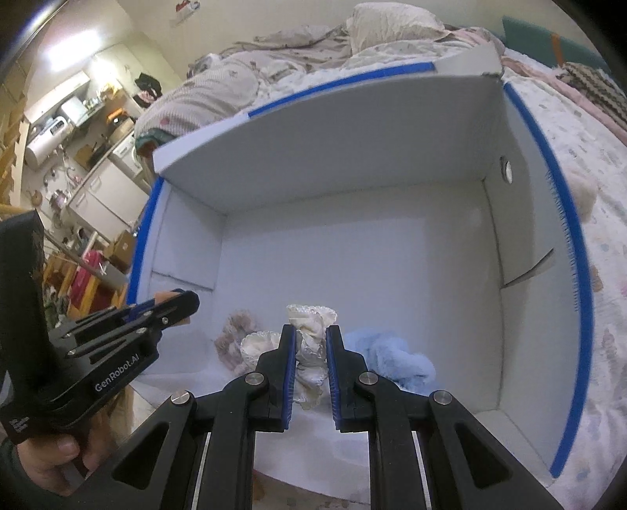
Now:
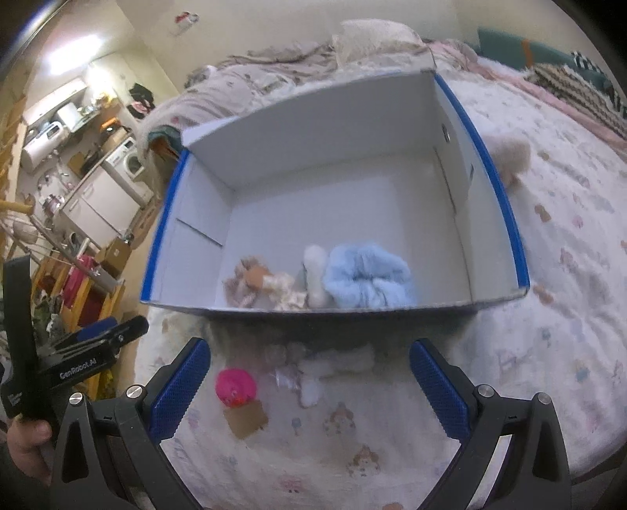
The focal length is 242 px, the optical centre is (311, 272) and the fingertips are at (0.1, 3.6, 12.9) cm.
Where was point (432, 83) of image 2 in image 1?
[499, 95]
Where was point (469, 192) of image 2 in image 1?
[532, 276]
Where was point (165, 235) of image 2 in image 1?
[139, 290]
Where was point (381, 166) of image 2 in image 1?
[413, 202]
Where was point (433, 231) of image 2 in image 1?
[471, 306]
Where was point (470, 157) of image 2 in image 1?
[549, 229]
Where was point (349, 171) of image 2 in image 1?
[369, 204]
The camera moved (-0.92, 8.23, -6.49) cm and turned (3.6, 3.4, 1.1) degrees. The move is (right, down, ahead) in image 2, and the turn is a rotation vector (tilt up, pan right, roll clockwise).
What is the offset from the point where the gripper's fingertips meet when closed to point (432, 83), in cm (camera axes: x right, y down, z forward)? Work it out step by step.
Same point in image 1: (499, 95)
Lens distortion: too large to triangulate
Depth ≈ 17.0 cm
Right of the camera ≈ 12.6 cm
Down from the camera ≈ -19.7 cm
Offset = (right, down, depth) - fingertips = (12.6, -19.7, 17.0) - (0.1, 3.6, 12.9) = (12.5, -23.3, 4.1) cm
Between the fingers? no
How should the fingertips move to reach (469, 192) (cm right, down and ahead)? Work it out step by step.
Same point in image 1: (532, 276)
Lens distortion: too large to triangulate
Depth ≈ 17.8 cm
Right of the camera ≈ 14.4 cm
Down from the camera ≈ -7.2 cm
Offset = (right, down, depth) - fingertips = (14.4, -7.2, 17.8) - (0.1, 3.6, 12.9) = (14.3, -10.8, 4.9) cm
Between the fingers? no
